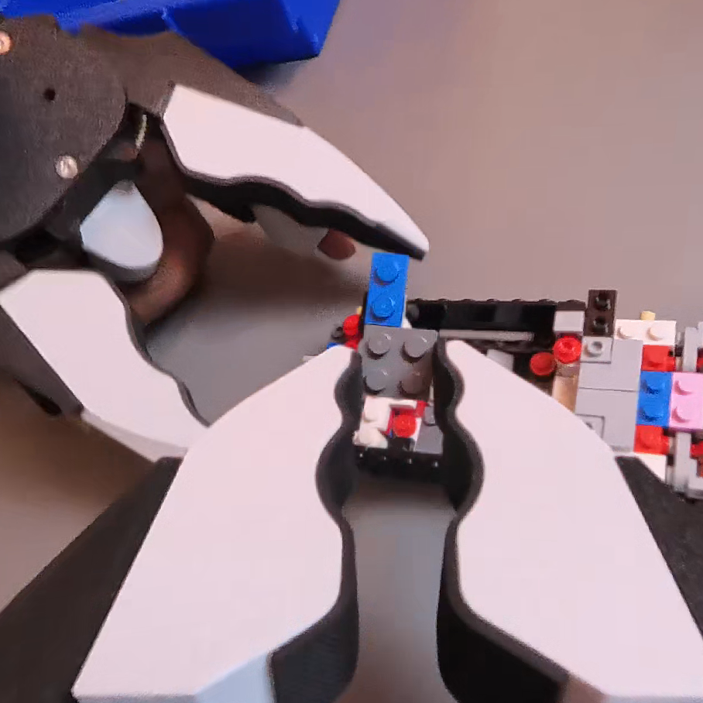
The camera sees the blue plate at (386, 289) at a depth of 141 millimeters.
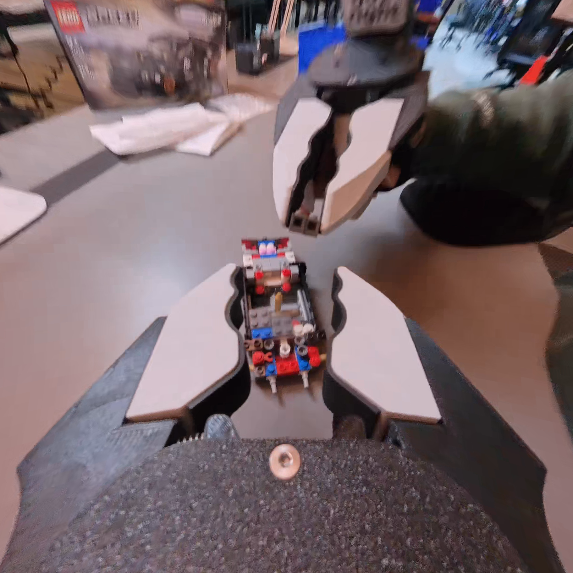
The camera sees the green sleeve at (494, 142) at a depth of 240 millimeters.
